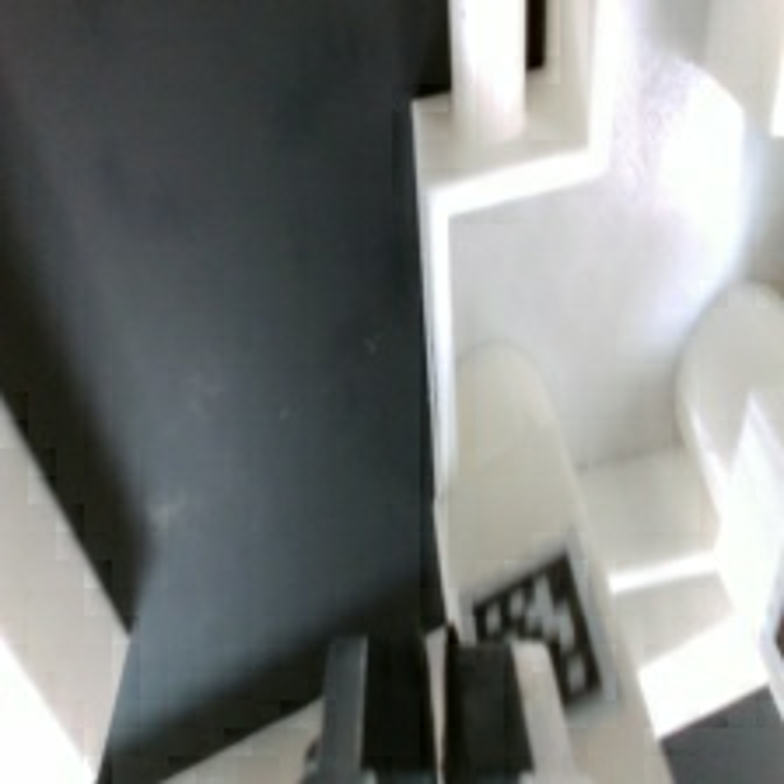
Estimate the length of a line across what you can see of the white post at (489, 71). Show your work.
Actual size ≈ 1.4 cm
Edge pixels: (453, 71), (523, 71)
Size in pixels = 523 − 453 = 70 px
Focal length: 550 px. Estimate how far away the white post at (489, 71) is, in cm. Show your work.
Depth = focal length × actual size / size in pixels = 550 × 1.4 / 70 = 11.0 cm
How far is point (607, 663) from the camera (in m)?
0.10
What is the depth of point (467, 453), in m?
0.13
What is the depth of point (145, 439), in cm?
15.3
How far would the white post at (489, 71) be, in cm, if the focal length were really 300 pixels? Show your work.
Depth = focal length × actual size / size in pixels = 300 × 1.4 / 70 = 6.0 cm
